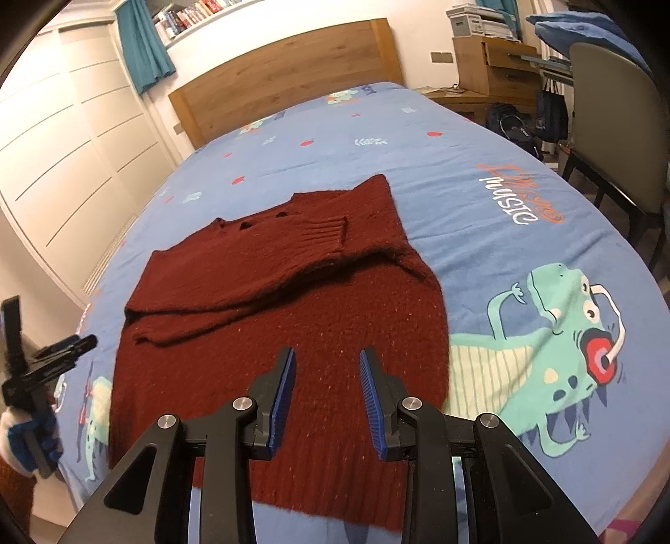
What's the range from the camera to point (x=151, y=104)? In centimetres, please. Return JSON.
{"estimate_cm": 127.5}
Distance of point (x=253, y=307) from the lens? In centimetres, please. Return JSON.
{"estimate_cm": 30.1}
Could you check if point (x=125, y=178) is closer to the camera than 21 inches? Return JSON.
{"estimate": false}
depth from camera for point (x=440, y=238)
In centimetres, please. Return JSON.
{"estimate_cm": 31.4}
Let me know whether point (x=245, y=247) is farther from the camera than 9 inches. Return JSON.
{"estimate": true}
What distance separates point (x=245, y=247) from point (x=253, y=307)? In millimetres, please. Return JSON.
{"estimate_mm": 107}
